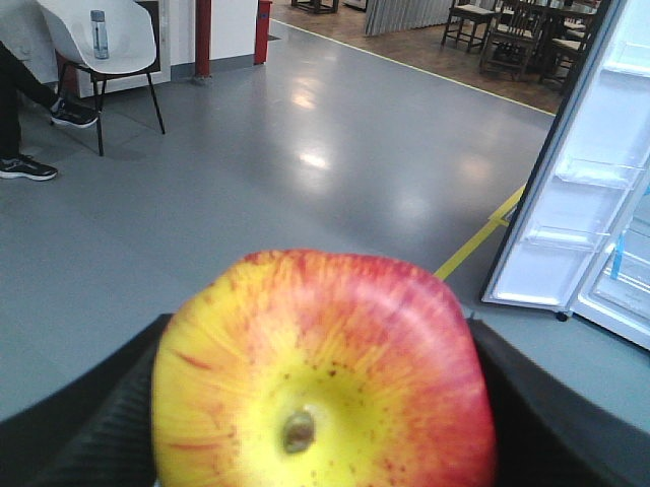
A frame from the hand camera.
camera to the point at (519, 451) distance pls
8.3cm
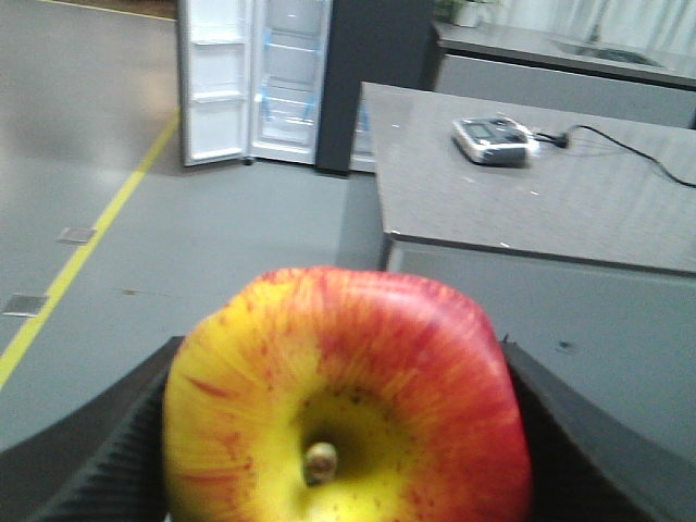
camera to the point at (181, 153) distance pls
301.8cm
